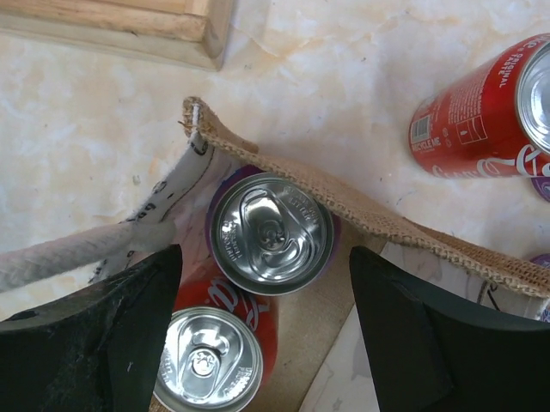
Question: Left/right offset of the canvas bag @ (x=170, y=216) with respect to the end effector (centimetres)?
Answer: Left: 3.7 cm

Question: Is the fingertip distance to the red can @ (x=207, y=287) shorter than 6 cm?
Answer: Yep

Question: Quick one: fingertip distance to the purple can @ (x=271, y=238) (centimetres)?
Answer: 0.9 cm

